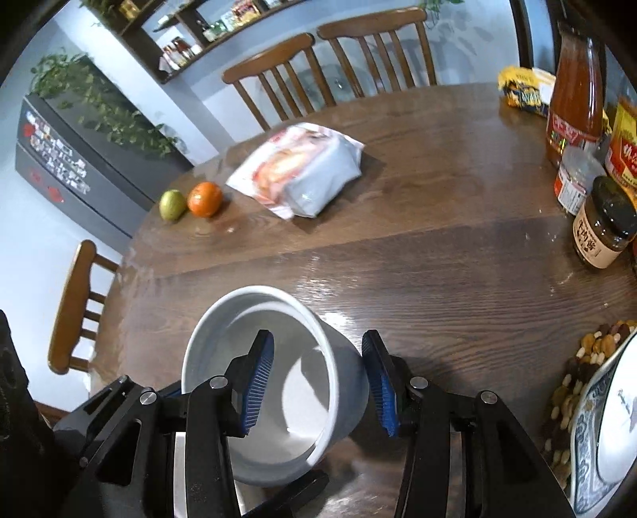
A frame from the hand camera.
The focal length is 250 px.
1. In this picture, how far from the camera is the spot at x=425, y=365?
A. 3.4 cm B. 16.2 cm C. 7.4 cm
B. 16.2 cm
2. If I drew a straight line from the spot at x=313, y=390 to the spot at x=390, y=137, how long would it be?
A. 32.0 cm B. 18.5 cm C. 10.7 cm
A. 32.0 cm
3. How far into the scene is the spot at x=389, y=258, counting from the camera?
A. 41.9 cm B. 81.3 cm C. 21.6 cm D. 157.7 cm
C. 21.6 cm
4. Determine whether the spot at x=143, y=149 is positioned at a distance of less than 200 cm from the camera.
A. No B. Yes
B. Yes
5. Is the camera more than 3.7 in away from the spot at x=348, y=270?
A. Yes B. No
A. Yes
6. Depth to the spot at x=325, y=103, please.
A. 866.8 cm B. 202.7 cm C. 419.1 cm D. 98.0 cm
D. 98.0 cm
